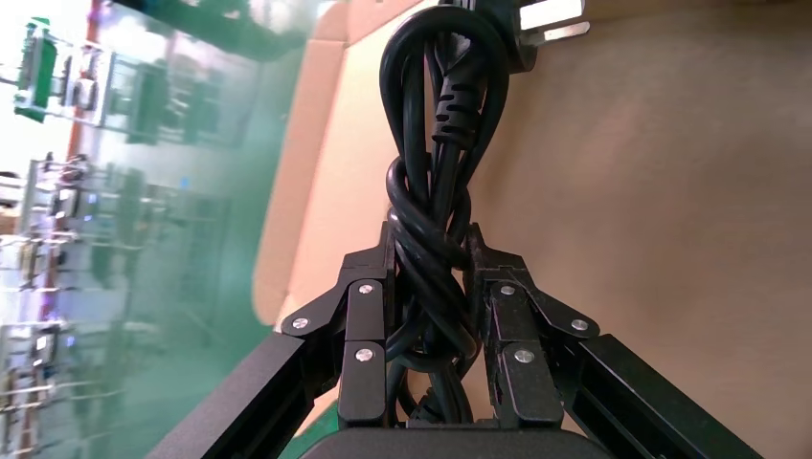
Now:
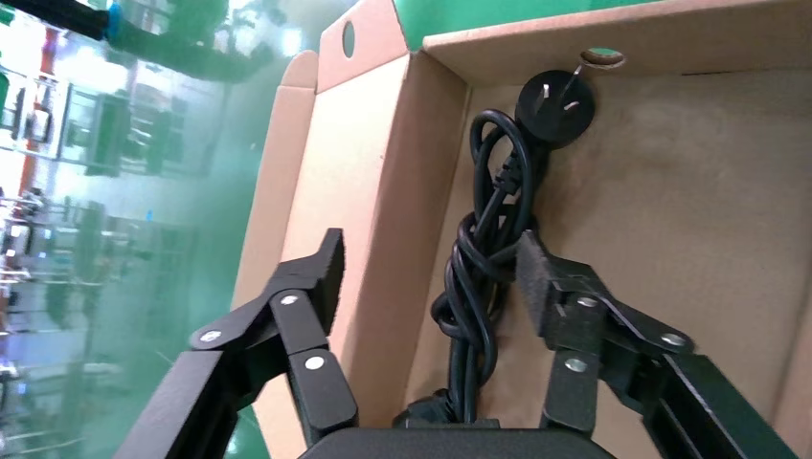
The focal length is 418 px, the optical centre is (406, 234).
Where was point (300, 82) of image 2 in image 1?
[331, 35]
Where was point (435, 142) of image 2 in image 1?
hidden
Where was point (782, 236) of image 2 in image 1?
out of view
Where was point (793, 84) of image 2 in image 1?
out of view
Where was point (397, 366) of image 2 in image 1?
hidden
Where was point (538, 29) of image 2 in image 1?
out of view
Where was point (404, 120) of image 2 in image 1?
hidden
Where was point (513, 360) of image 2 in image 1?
hidden
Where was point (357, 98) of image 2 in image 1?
hidden
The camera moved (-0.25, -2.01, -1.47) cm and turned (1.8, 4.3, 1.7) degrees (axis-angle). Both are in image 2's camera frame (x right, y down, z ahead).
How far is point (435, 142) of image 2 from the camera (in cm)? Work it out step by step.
In image 1: hidden, so can't triangulate
Depth by eye ~ 27.4 cm
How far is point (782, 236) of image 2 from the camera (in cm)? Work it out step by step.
In image 1: out of view, so can't triangulate
Depth by eye ~ 16.3 cm
